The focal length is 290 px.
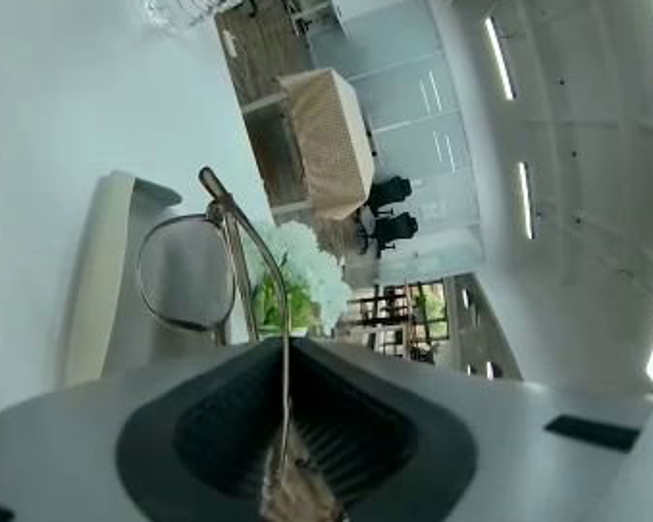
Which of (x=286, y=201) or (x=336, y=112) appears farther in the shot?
(x=286, y=201)

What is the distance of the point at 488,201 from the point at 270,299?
554.9 centimetres

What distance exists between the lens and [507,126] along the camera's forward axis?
426.7 centimetres

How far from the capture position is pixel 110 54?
16.2 centimetres

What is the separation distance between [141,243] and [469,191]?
18.277 feet

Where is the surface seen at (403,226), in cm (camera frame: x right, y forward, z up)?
(132.9, 497.8, 56.5)

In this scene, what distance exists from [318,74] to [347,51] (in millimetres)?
3708

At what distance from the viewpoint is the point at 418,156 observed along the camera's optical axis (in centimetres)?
480.0

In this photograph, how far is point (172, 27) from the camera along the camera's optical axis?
0.731ft

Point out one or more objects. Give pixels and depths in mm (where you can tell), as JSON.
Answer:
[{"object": "grey case", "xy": [93, 280], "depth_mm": 150}, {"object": "thin wire glasses", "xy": [182, 276]}]

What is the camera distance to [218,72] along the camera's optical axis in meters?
0.324

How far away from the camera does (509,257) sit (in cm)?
525.9

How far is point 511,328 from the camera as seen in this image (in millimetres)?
4068

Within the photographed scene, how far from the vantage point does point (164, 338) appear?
0.220 meters

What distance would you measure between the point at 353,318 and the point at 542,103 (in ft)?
14.159

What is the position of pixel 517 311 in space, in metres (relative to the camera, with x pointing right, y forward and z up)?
(2.929, 4.287, -0.868)

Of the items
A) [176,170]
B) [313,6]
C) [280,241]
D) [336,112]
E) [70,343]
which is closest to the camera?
[70,343]

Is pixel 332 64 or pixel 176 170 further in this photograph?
pixel 332 64
